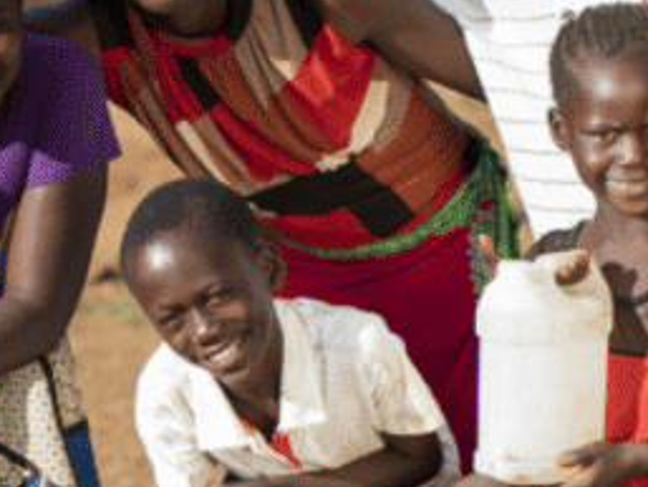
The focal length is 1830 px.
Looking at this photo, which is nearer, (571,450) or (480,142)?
(571,450)

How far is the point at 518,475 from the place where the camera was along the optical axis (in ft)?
7.77

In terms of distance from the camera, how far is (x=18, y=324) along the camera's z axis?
2.45 meters

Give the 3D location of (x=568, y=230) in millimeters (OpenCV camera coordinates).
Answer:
(341, -18, 2570)

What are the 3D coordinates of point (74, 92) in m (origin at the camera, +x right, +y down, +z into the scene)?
(-0.35, -0.21, 2.55)

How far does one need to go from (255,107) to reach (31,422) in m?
0.60

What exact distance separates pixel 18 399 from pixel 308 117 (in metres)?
0.63

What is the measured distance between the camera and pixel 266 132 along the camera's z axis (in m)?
2.84

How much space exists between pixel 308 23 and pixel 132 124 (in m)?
7.13

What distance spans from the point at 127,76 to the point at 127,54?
0.04 m

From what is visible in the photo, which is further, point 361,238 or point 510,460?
point 361,238

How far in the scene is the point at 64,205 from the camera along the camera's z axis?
2.50 meters

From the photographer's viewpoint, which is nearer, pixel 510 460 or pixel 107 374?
pixel 510 460

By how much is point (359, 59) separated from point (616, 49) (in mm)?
534

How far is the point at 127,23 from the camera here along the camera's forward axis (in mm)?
2801

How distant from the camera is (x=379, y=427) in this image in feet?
8.45

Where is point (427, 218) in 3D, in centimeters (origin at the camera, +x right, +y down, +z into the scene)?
(17, -4, 296)

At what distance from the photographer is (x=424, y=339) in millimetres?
2979

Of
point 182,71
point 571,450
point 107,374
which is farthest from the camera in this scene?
point 107,374

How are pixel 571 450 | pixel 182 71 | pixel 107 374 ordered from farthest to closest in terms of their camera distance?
pixel 107 374 → pixel 182 71 → pixel 571 450

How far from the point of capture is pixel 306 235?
9.64ft

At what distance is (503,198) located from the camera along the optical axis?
10.1 feet

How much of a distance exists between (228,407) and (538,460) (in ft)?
1.44
